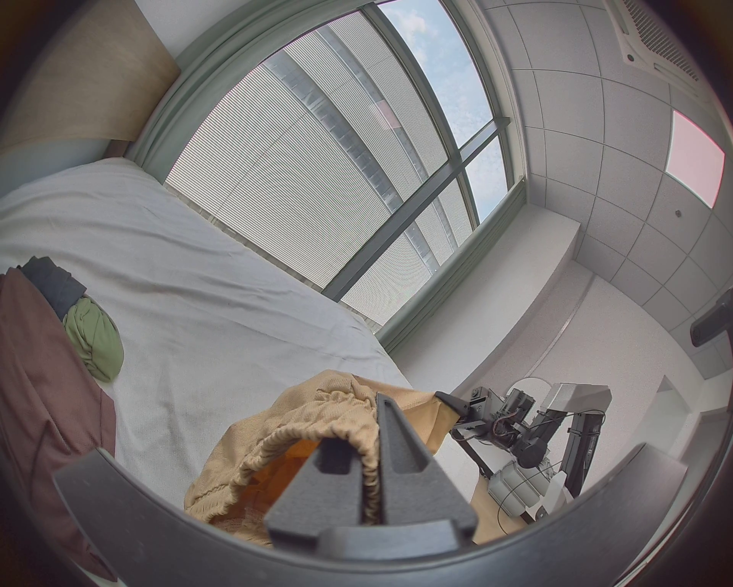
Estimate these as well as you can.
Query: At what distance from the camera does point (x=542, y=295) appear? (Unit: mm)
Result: ~1725 millimeters
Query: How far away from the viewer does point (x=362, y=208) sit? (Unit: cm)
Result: ~139.3 centimeters
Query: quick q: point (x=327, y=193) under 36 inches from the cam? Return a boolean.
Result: false
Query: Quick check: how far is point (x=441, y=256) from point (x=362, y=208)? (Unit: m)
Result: ~0.993 meters
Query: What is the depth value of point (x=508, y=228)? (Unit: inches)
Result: ~81.6 inches
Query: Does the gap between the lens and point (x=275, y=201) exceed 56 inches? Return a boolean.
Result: false
